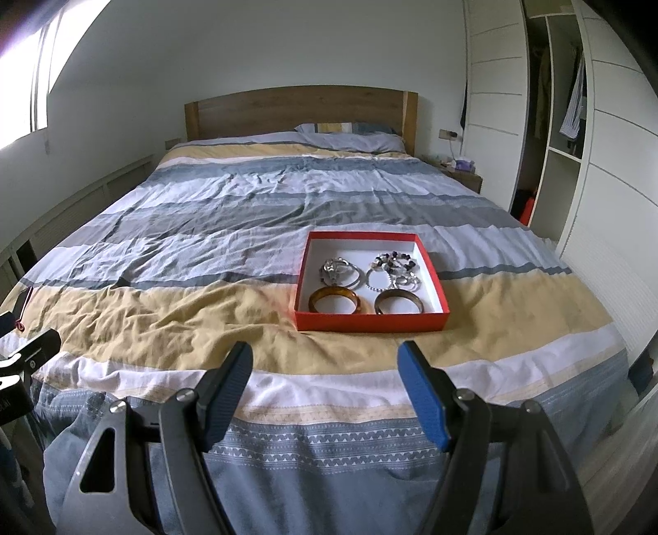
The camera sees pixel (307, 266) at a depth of 0.43 m.
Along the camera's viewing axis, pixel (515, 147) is 1.13 m out.
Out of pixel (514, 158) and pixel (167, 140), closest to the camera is pixel (514, 158).
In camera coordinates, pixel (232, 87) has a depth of 1.46 m.
